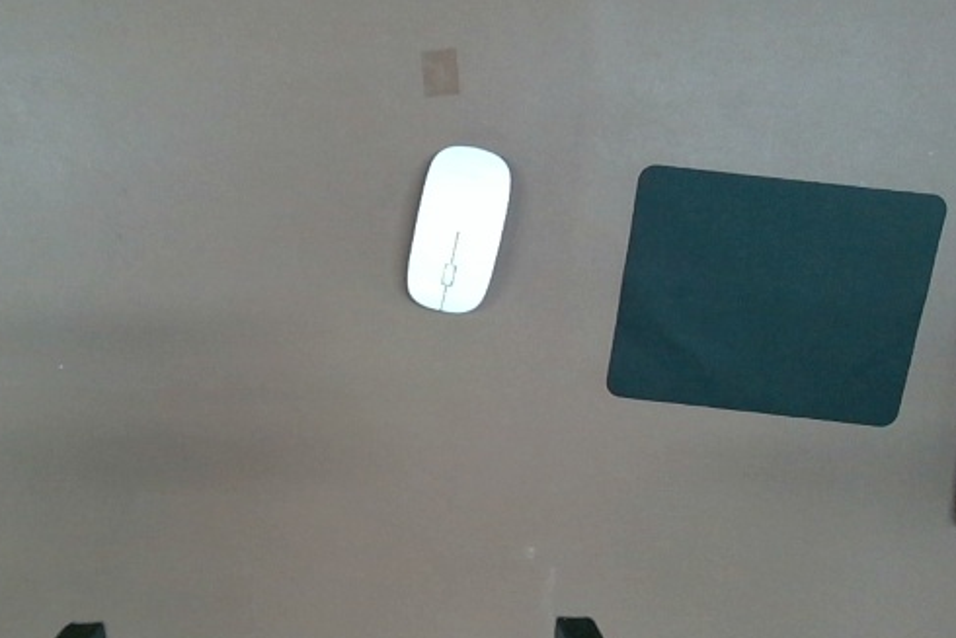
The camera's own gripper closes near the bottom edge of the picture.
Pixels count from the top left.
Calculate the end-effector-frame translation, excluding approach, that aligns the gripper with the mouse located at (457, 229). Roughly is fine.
right: 6 cm, up: 11 cm
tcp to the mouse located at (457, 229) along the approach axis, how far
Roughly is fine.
36 cm
